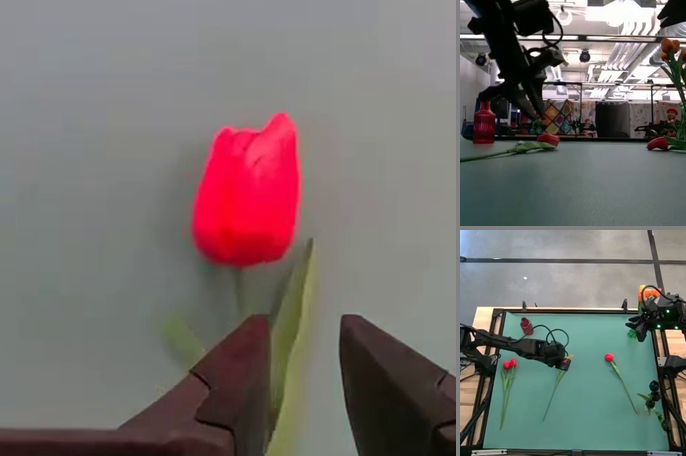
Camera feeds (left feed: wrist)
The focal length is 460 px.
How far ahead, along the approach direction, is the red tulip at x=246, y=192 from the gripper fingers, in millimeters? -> Approx. 33 millimeters.
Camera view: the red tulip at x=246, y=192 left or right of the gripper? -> Left.
